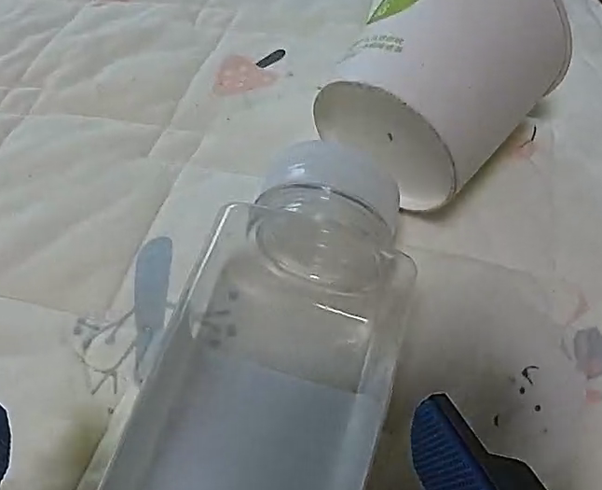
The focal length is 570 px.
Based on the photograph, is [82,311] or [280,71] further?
[280,71]

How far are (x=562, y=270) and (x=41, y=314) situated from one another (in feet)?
0.578

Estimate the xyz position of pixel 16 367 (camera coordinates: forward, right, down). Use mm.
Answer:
(154, -84, 37)

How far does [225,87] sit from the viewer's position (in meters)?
0.220

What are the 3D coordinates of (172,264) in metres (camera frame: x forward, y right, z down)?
(0.177, -0.040, 0.006)

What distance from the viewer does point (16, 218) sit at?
0.592 ft

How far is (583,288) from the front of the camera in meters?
0.187

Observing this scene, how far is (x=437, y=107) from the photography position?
6.02 inches

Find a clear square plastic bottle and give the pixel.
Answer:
(235, 454)

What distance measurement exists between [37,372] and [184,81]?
0.419 ft

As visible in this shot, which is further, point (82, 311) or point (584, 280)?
point (584, 280)

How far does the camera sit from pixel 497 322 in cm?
17.7

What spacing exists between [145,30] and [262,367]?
0.176 metres

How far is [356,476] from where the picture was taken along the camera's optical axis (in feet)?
0.398

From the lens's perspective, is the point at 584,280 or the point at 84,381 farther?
the point at 584,280

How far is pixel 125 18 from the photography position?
0.794 feet

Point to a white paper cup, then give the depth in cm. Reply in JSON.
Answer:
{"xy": [459, 62], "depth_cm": 15.9}

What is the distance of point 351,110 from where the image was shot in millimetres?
171

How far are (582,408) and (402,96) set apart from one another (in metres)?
0.112
